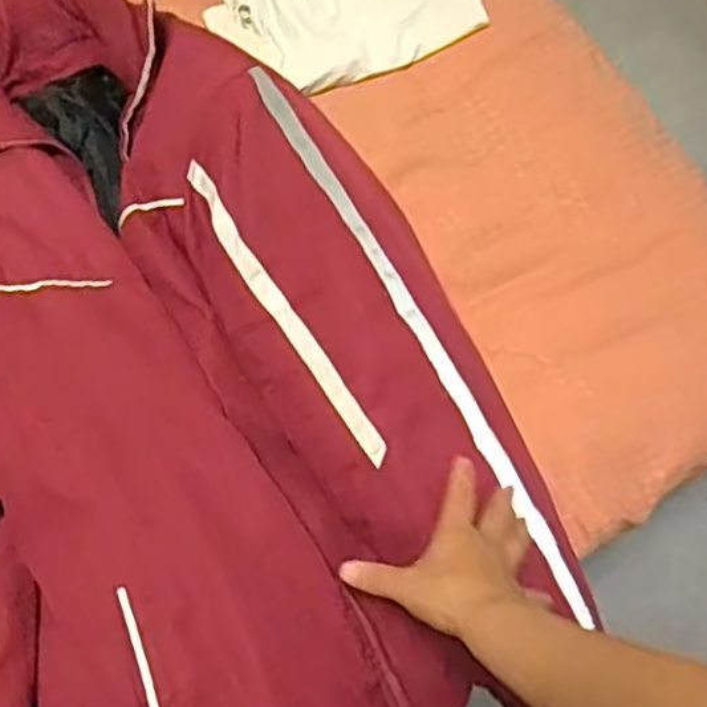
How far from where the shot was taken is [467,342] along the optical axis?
749 mm

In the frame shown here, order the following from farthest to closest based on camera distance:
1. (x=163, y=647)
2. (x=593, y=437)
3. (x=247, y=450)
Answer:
(x=593, y=437) > (x=247, y=450) > (x=163, y=647)

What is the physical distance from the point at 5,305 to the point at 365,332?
0.29 m

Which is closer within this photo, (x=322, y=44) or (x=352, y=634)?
(x=352, y=634)

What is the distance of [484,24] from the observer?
0.88 metres

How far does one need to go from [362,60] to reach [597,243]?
29.8 centimetres

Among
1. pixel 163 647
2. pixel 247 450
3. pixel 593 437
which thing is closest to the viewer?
pixel 163 647

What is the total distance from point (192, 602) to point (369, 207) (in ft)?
1.22

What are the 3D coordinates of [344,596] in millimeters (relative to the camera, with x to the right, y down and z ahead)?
(-9, 188, 652)

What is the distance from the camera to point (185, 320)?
687 millimetres

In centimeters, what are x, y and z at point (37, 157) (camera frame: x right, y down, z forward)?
(-28.1, -17.5, 70.3)

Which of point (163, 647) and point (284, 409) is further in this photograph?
point (284, 409)

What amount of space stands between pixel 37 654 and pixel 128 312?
0.27m

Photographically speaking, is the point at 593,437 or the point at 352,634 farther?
the point at 593,437

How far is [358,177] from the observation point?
766 millimetres

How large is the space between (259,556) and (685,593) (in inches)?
37.48

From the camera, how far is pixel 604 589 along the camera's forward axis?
1.32 meters

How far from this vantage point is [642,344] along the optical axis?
2.787ft

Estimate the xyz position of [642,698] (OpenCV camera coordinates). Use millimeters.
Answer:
(137, 166, 425)

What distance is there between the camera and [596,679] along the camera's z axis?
44.8 centimetres

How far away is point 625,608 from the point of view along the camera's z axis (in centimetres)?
131.2

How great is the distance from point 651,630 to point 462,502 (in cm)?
83.8

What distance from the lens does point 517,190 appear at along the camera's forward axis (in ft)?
2.78
